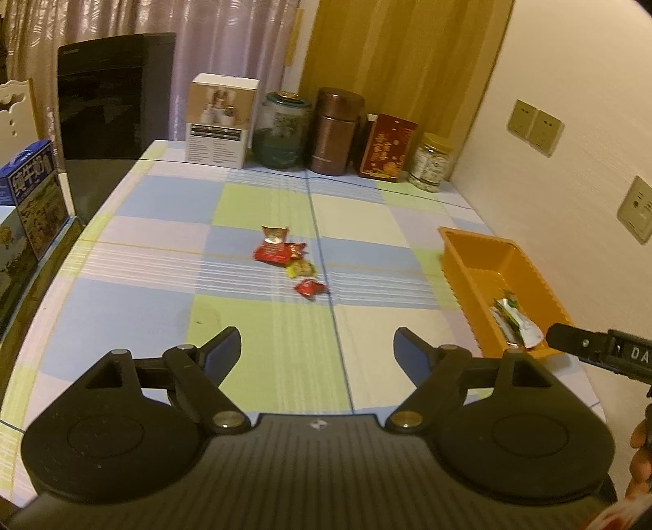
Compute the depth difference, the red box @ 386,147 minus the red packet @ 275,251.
9.9 inches
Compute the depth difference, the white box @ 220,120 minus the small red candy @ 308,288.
6.1 inches
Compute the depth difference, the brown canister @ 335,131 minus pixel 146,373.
21.5 inches
